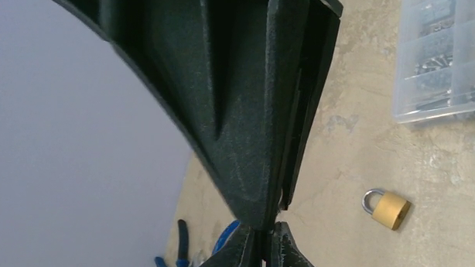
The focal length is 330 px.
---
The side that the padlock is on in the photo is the right.
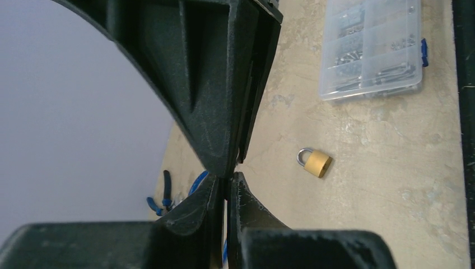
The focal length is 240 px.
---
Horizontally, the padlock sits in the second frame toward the right.
